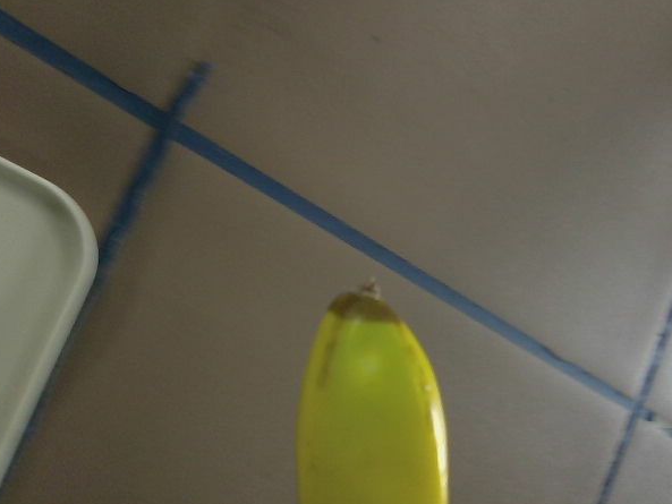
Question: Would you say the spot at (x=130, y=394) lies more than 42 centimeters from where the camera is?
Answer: nope

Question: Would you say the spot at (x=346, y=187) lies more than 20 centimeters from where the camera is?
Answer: yep

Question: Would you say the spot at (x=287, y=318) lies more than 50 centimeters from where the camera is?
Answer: nope

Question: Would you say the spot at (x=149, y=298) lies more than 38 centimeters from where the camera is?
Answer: nope

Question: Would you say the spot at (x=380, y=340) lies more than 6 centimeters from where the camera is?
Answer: yep

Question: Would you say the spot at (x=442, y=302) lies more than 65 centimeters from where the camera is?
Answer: nope

